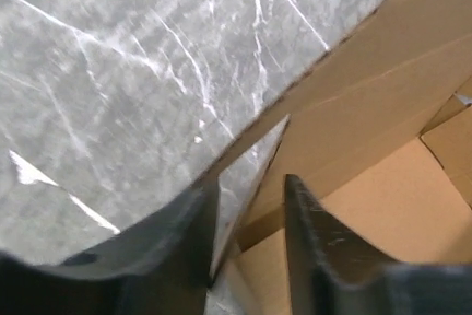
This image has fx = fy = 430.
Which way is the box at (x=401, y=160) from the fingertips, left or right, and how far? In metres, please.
0.099 meters right, roughly.

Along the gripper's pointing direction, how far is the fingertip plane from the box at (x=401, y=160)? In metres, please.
0.097 meters or so.

